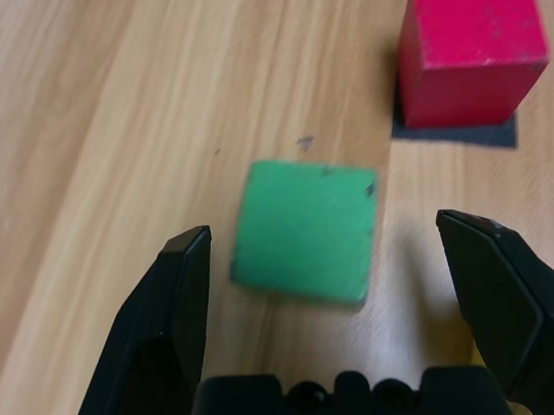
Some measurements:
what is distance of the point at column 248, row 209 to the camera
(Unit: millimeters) About 137 mm.
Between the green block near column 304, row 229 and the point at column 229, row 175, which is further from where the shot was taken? The point at column 229, row 175 sits farther back.
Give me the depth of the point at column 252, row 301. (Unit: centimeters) About 16.0 cm.
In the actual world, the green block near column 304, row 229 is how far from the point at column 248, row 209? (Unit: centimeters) It's about 2.0 cm.
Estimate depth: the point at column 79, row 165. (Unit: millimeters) I'd estimate 191 mm.
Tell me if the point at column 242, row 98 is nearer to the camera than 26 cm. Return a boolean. true
